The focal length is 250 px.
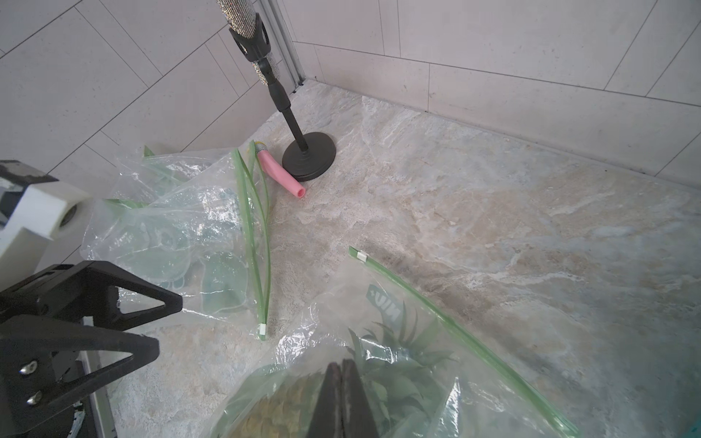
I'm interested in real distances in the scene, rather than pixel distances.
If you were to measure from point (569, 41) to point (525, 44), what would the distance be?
4.2 centimetres

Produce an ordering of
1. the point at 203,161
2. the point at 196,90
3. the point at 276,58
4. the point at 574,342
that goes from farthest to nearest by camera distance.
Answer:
the point at 276,58
the point at 196,90
the point at 203,161
the point at 574,342

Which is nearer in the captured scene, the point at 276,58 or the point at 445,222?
the point at 445,222

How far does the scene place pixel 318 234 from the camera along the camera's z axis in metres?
0.423

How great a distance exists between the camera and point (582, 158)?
0.346 m

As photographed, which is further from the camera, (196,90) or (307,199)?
(196,90)

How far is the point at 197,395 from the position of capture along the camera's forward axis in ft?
1.164

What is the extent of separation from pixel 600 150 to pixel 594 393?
0.282 m

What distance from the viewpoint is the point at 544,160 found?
36.2cm

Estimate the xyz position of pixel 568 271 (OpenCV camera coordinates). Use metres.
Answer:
(0.270, 0.042, 0.289)

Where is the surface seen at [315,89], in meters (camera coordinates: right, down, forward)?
(-0.063, -0.349, 0.642)

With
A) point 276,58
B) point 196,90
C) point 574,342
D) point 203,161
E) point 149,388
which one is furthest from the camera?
point 276,58

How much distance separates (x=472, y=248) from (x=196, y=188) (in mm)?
422

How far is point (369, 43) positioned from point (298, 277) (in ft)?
1.394

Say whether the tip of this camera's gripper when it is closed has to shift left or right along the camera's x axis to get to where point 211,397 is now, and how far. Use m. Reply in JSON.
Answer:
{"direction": "left", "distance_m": 0.181}

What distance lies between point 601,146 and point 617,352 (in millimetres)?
240

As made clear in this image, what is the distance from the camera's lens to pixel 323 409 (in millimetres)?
67

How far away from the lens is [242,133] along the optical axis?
2.270 feet

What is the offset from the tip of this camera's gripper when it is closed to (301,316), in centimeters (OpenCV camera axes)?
(-5.6, 6.3, 26.2)

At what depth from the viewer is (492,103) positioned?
14.72 inches

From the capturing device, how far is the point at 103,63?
457mm

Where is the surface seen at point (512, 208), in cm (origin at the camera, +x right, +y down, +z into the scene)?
(24.1, -3.0, 34.2)

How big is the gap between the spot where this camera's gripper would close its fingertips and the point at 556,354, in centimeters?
28.8

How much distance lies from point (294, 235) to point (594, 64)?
439 mm

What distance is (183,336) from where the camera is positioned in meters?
0.409

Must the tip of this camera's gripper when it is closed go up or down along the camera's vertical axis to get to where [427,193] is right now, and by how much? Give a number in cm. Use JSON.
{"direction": "up", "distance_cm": 10.9}
